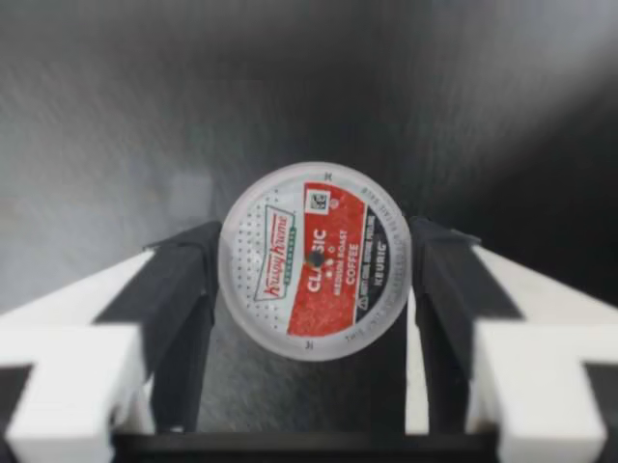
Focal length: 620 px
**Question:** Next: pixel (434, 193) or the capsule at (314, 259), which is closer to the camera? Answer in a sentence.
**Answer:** Of pixel (434, 193) and the capsule at (314, 259), the lower depth value goes to the capsule at (314, 259).

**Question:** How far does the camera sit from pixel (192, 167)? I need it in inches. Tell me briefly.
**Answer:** The distance between the lens and pixel (192, 167) is 11.2 inches.

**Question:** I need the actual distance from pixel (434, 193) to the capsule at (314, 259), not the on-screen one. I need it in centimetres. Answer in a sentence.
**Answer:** A string stretched from pixel (434, 193) to the capsule at (314, 259) would measure 17.0 centimetres.

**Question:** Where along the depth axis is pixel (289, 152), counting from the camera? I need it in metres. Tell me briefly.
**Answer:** The z-distance from the camera to pixel (289, 152) is 0.285 metres.

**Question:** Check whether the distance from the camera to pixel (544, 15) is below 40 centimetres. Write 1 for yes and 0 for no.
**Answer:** 1

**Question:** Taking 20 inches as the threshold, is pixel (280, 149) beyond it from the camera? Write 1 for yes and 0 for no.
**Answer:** 0

